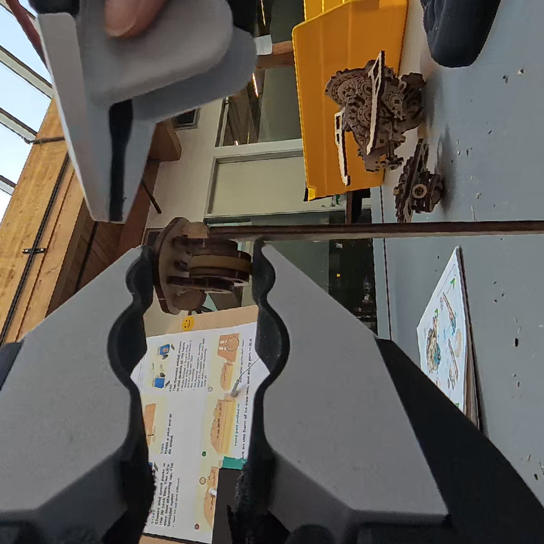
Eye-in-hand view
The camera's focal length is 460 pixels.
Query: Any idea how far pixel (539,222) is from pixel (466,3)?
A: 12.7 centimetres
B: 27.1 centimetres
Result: A
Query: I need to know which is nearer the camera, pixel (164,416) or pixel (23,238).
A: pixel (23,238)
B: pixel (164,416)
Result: B
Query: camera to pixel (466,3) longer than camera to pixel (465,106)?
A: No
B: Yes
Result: A
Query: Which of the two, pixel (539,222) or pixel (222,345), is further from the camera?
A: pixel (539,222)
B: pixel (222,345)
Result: B
